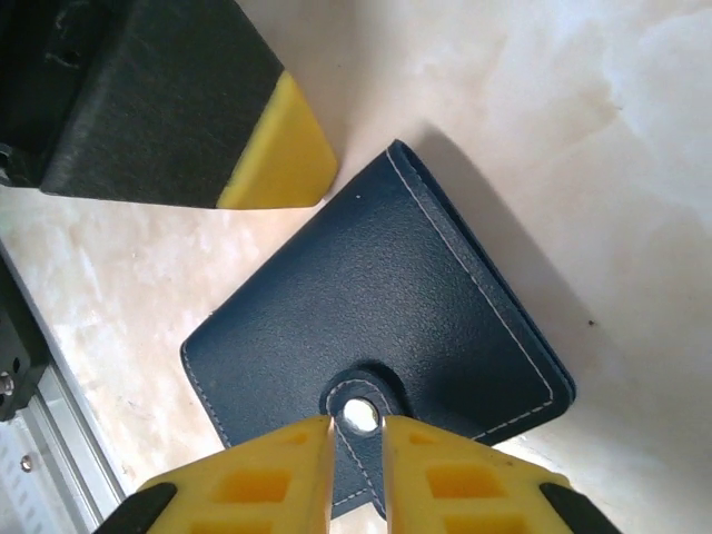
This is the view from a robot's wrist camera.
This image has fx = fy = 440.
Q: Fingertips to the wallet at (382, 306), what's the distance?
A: My estimate: 1.3 inches.
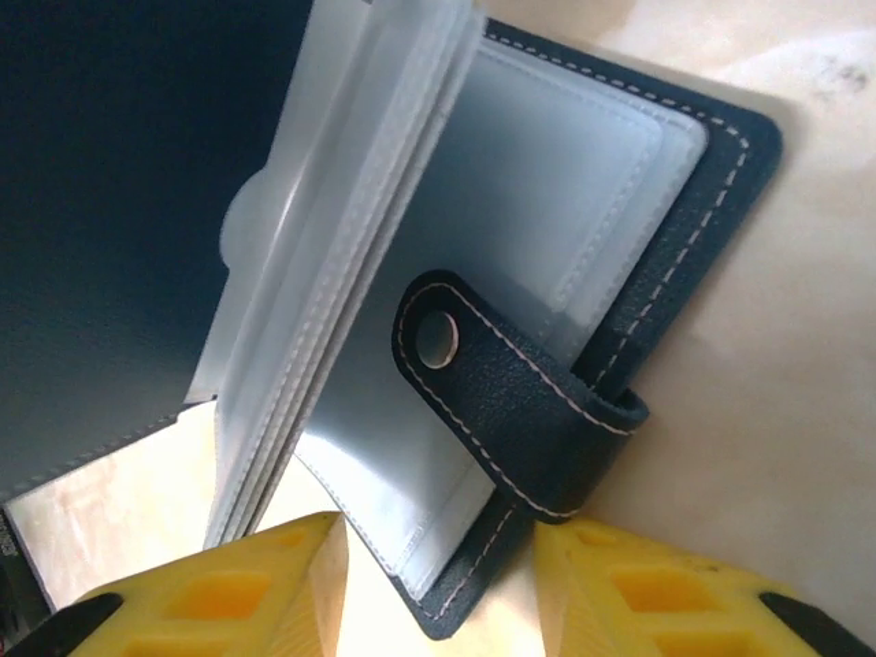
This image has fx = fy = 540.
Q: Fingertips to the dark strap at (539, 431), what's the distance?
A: My estimate: 1.1 inches.
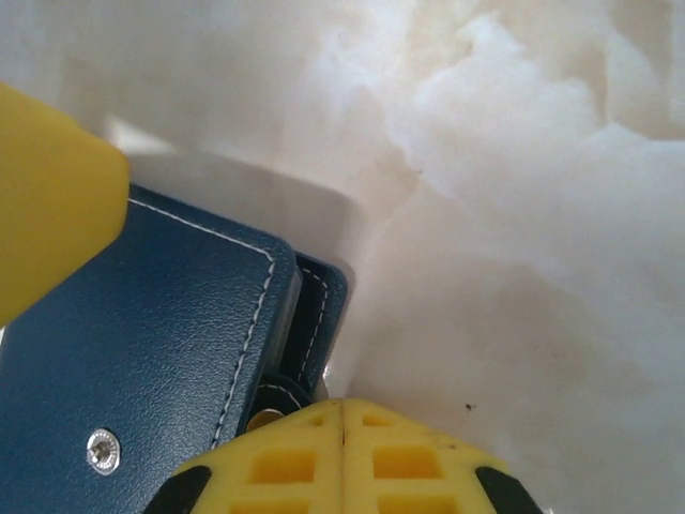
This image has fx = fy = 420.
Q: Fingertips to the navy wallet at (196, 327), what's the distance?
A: My estimate: 1.6 inches.
